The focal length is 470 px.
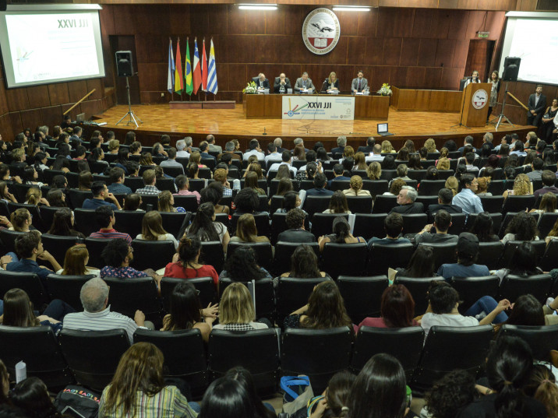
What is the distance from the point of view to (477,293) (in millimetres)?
3645

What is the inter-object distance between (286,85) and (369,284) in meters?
10.6

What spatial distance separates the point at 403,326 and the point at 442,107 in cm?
1225

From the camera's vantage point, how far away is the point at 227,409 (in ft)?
5.61

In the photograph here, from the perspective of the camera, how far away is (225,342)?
2.83 m

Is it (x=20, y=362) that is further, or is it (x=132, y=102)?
(x=132, y=102)

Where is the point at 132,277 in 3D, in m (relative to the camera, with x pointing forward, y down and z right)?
(3.65, 0.54, -1.15)

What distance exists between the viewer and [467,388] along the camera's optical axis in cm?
214

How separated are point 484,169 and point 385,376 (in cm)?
548

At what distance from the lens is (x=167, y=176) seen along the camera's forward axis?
697 centimetres

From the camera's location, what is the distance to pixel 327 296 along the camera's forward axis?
115 inches

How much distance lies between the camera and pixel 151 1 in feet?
41.4

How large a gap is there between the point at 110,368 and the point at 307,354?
1251 millimetres

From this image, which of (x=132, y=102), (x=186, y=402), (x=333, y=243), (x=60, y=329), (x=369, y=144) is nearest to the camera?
(x=186, y=402)

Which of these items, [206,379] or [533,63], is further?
[533,63]

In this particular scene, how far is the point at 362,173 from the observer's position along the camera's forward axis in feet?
22.9

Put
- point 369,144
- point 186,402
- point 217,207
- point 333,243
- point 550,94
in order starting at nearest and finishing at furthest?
point 186,402 → point 333,243 → point 217,207 → point 369,144 → point 550,94

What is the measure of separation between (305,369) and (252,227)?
63.9 inches

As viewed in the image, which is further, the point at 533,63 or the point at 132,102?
the point at 132,102

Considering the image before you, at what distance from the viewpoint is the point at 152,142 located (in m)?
11.1

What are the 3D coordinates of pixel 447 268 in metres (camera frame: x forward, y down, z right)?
(3.82, 0.49, 1.39)

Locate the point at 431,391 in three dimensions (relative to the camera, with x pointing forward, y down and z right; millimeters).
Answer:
(2229, 882, 736)
